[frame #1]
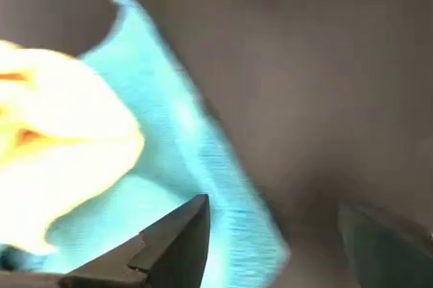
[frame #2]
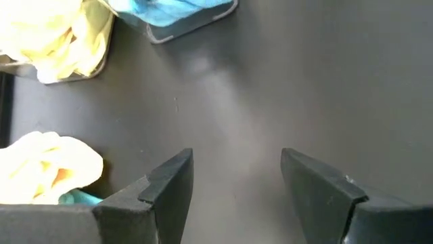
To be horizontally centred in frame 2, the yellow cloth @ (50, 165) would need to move right.
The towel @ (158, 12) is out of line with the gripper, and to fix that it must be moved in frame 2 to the right.
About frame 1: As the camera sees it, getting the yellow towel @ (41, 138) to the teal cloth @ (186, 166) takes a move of 69 mm to the right, 14 mm down and 16 mm forward.
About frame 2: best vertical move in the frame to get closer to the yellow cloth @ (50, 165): down
